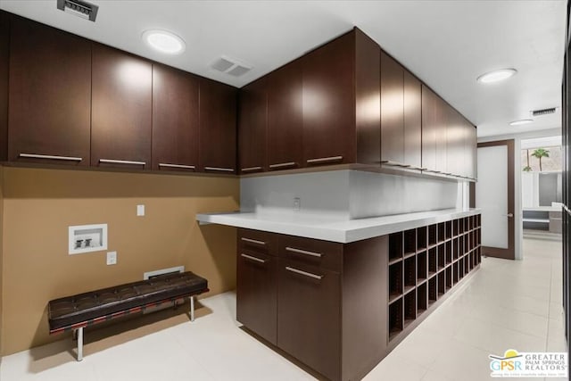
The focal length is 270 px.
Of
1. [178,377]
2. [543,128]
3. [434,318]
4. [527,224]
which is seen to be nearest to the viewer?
[178,377]

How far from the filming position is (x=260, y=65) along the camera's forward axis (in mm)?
2594

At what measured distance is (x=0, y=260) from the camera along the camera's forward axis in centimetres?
202

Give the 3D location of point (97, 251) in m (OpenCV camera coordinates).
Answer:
(-1.74, 0.56, 2.48)

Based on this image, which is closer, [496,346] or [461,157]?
[496,346]

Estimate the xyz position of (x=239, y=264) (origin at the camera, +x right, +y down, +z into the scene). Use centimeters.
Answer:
(-42, 68, 246)

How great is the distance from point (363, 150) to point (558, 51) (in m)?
1.95

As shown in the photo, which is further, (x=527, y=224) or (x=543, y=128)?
(x=527, y=224)

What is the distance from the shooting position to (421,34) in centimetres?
208

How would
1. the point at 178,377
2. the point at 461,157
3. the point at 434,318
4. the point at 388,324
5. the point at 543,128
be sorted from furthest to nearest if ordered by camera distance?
the point at 543,128, the point at 461,157, the point at 434,318, the point at 388,324, the point at 178,377

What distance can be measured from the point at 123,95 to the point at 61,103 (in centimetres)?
45

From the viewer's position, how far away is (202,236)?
3.22m

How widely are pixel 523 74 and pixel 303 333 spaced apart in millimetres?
3312

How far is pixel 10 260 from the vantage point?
6.82 feet

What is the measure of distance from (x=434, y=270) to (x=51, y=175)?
12.4 ft

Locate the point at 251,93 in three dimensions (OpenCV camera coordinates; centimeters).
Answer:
(-38, -108, 297)

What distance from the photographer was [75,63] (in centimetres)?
210

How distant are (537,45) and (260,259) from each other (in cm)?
290

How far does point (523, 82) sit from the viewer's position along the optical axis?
2.95 meters

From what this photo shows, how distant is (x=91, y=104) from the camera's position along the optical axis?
2166 mm

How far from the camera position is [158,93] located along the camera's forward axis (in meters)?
2.53

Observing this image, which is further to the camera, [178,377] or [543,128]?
[543,128]

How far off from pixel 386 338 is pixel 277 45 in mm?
2523
